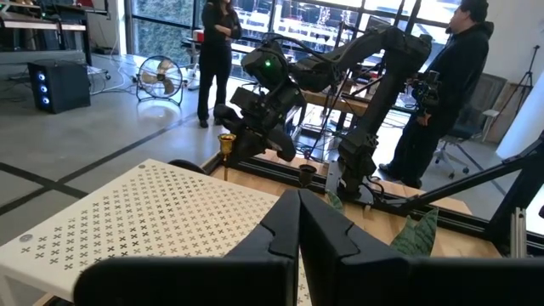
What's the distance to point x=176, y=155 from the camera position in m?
2.49 m.
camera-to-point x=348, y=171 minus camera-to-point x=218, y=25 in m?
-2.10 m.
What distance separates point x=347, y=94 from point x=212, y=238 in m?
1.88 m.
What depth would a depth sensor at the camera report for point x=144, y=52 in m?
4.92 m.
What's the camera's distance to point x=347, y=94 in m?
2.02 m.
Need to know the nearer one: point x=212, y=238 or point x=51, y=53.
Point x=212, y=238.
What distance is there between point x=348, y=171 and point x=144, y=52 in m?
5.26 m.
